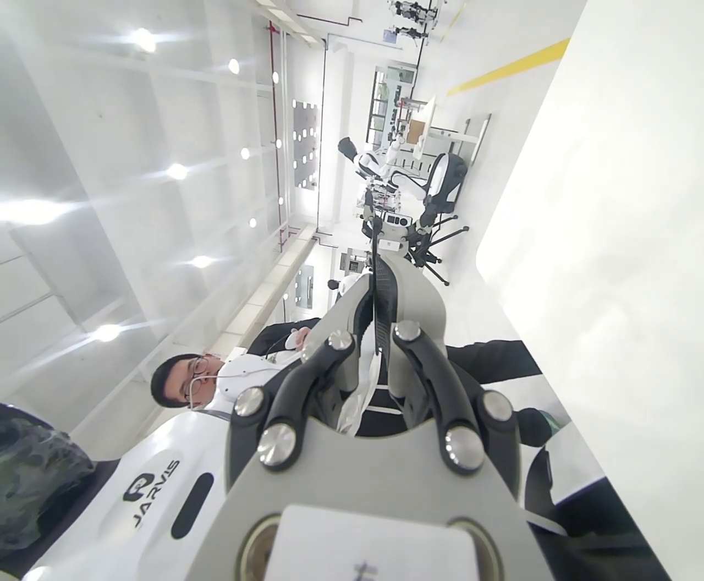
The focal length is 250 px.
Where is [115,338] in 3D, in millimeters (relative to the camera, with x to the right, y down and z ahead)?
(-3529, 909, 3362)

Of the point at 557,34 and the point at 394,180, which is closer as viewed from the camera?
the point at 557,34

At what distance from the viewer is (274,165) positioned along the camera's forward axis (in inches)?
241.60

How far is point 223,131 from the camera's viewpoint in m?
4.47

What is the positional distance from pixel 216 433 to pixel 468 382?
1.710ft

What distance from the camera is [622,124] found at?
0.32 m

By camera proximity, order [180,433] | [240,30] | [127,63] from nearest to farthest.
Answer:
[180,433]
[127,63]
[240,30]

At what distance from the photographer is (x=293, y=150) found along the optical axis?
21.235 feet

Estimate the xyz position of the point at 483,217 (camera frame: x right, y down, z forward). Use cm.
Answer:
(98.5, -48.2, 217.2)

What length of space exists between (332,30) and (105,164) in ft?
17.58

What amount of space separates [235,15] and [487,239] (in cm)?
639.9

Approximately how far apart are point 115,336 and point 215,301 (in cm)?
157.6

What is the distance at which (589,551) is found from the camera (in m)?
0.48

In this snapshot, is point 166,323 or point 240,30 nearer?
point 166,323

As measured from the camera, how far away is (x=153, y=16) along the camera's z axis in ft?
10.37

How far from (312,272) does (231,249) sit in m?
2.07

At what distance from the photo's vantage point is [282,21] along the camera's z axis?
5.16m

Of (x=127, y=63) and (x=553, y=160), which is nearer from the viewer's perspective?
(x=553, y=160)

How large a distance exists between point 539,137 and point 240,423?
25.43 inches

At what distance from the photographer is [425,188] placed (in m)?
3.02

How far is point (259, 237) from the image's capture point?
232.51 inches

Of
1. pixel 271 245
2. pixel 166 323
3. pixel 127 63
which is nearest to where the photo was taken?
pixel 127 63

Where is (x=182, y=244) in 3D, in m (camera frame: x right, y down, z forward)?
(-3.160, -0.462, 4.063)
